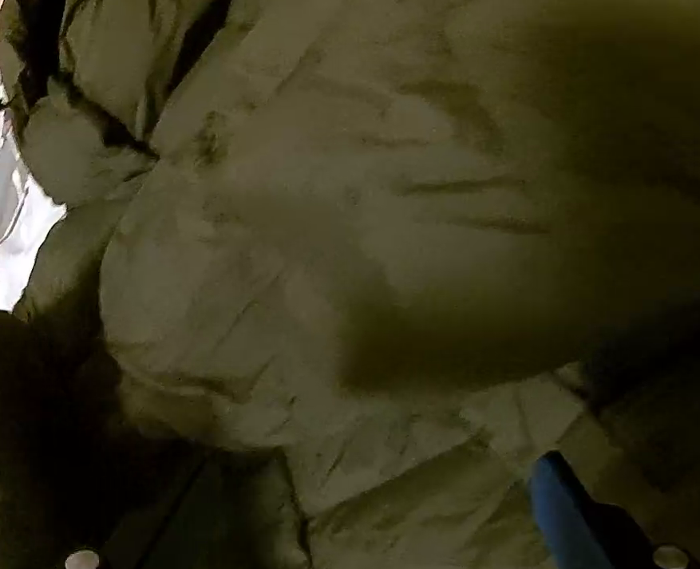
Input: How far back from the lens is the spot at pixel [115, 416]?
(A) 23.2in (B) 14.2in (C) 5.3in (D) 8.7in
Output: (D)
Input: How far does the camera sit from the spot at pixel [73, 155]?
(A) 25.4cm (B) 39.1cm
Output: (A)
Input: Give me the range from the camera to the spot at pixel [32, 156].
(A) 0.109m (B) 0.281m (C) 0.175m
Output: (B)
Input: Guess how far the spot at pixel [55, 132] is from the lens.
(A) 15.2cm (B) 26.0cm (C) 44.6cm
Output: (B)
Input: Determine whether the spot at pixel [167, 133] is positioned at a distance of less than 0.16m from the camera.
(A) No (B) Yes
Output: (A)
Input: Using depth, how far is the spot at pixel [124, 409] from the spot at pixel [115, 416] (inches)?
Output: 0.3in.
